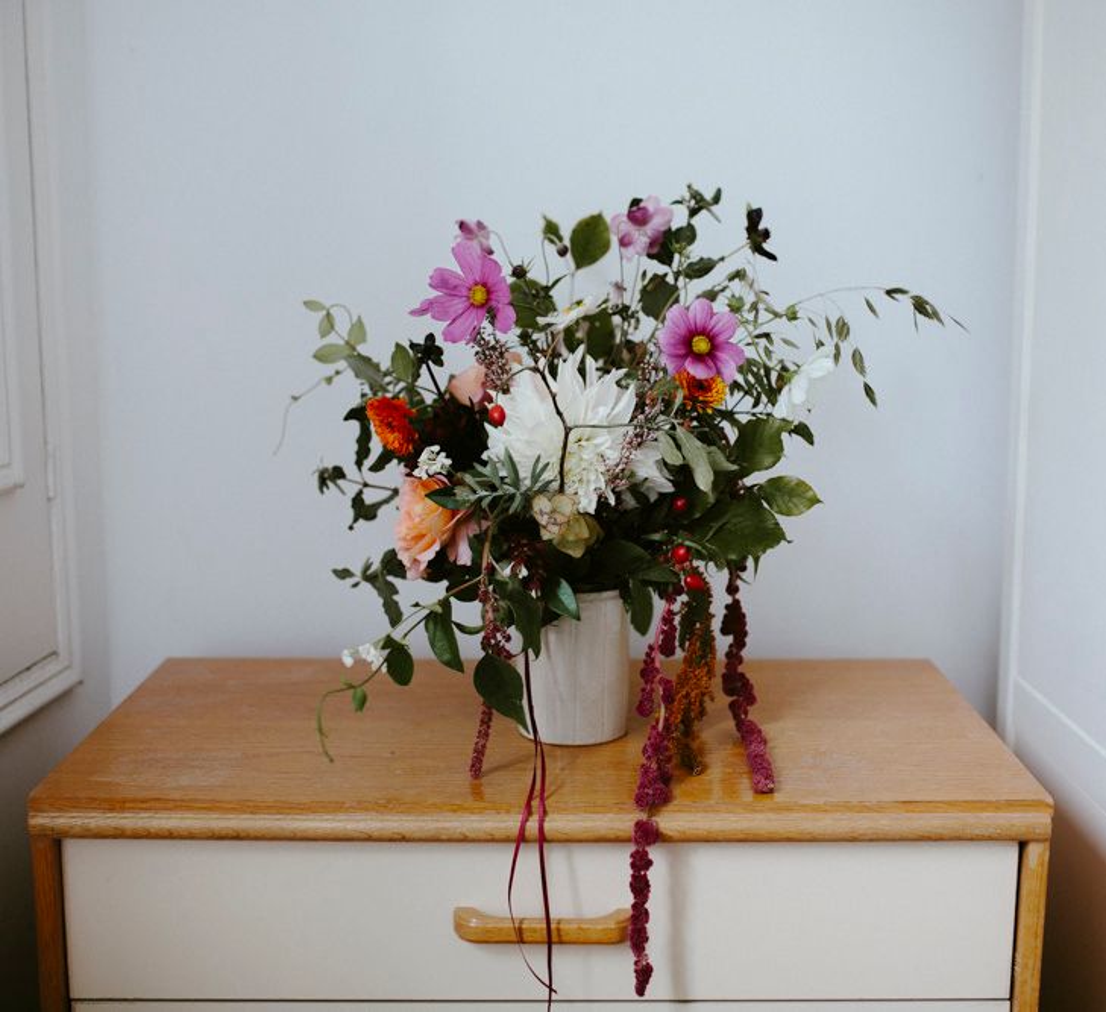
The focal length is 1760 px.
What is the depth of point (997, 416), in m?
1.76
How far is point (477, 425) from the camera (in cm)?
140.6
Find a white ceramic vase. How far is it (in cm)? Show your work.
Pixel: (583, 674)
Edge pixels: (569, 744), (603, 590)
Size in pixels = √((603 - 569)² + (744 - 590)²) = 158 px
Physical size ≈ 13.1 cm
Depth = focal length × physical size / size in pixels = 1760 × 13.1 / 158 = 145.9 cm
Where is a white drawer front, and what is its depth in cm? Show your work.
Pixel: (419, 894)
Edge pixels: (70, 917), (1011, 924)
Size in pixels = √((1011 - 70)² + (924 - 917)²) = 941 px
Physical size ≈ 73.6 cm
Depth = focal length × physical size / size in pixels = 1760 × 73.6 / 941 = 137.7 cm
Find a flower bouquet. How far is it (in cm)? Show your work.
Pixel: (590, 472)
Edge pixels: (548, 982), (645, 199)
Size in pixels = √((645 - 548)² + (982 - 199)²) = 789 px
Physical size ≈ 62.6 cm
Depth = focal length × physical size / size in pixels = 1760 × 62.6 / 789 = 139.6 cm
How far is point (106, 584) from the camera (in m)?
1.80
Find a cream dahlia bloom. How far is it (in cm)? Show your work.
Pixel: (586, 434)
Edge pixels: (504, 395), (671, 483)
Size in pixels = √((671 - 504)² + (483 - 395)²) = 189 px
Physical size ≈ 14.3 cm
Depth = focal length × physical size / size in pixels = 1760 × 14.3 / 189 = 133.2 cm
